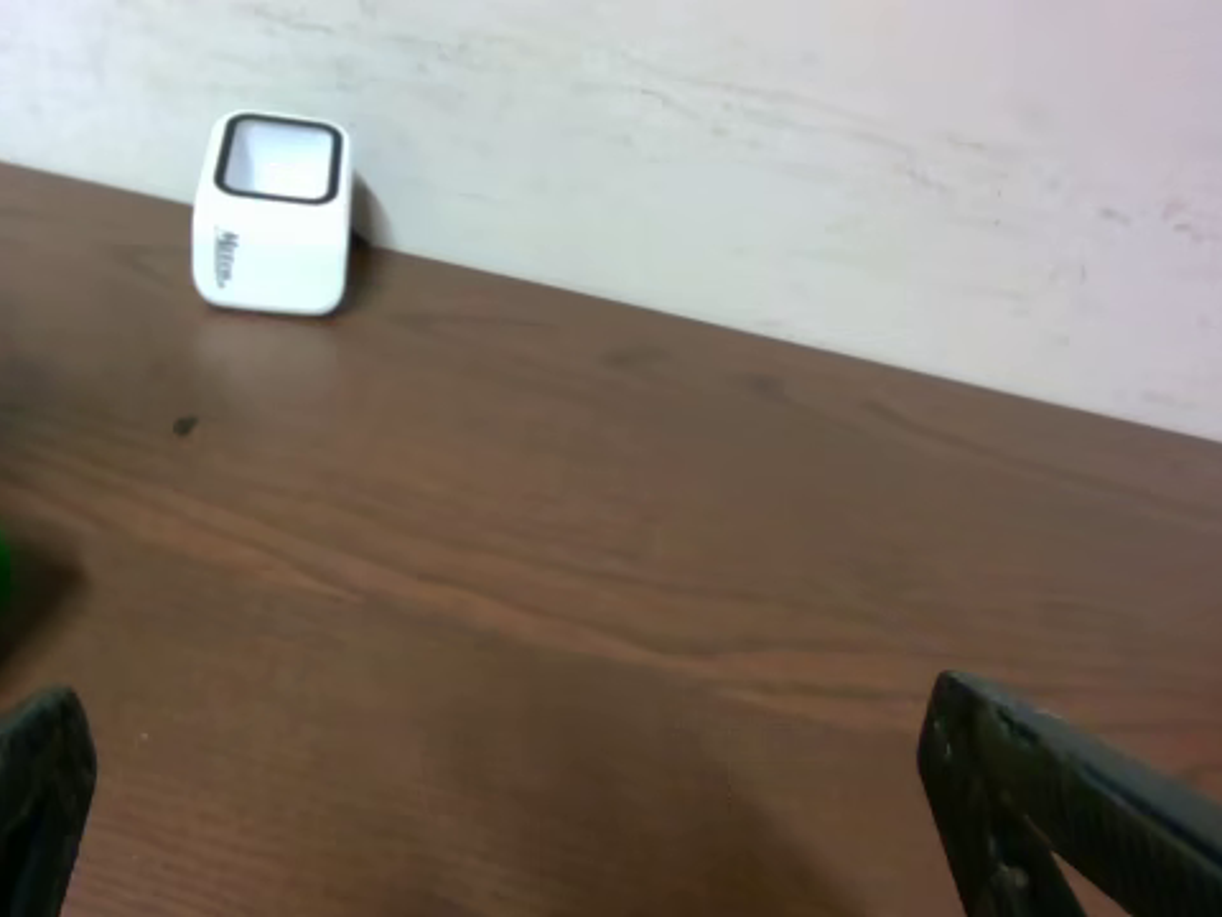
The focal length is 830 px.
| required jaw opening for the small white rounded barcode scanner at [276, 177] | 8.6 cm |
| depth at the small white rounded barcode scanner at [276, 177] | 49.3 cm |
